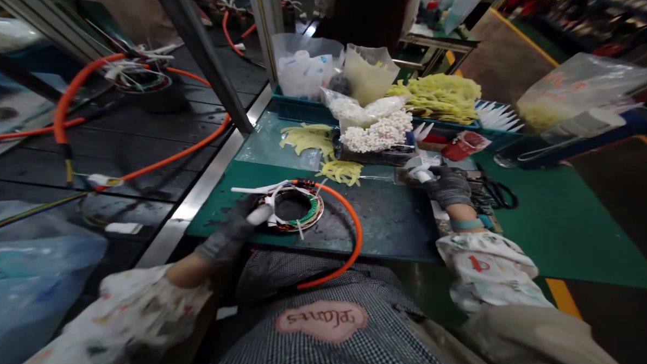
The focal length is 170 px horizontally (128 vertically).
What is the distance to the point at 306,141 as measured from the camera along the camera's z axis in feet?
1.545

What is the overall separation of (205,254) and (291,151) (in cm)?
33.5

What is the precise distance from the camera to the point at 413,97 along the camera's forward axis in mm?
436

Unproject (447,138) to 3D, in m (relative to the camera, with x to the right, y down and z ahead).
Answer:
(0.370, -0.172, 0.499)

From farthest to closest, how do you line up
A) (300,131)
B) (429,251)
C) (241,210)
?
(300,131), (429,251), (241,210)

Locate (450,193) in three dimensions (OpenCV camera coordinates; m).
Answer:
(0.251, 0.029, 0.325)

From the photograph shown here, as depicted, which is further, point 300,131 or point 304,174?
point 300,131

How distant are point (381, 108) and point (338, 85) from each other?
0.489ft

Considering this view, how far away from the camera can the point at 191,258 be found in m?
0.235

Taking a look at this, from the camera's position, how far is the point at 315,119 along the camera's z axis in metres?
0.487

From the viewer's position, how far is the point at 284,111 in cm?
47.9

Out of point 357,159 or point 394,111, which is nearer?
point 394,111

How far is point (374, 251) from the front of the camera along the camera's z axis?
33.2cm

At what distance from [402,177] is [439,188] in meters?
0.106

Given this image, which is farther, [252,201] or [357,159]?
[357,159]

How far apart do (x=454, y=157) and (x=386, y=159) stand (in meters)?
0.229

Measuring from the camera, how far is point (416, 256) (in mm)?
334

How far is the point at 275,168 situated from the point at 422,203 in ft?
1.239

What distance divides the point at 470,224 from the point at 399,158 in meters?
0.241

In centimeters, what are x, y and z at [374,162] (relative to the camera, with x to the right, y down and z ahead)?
(13.4, -6.8, 44.6)

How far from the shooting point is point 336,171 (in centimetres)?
42.7

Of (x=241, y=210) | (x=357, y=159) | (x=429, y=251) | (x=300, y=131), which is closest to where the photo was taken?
(x=241, y=210)

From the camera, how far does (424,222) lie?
14.90 inches
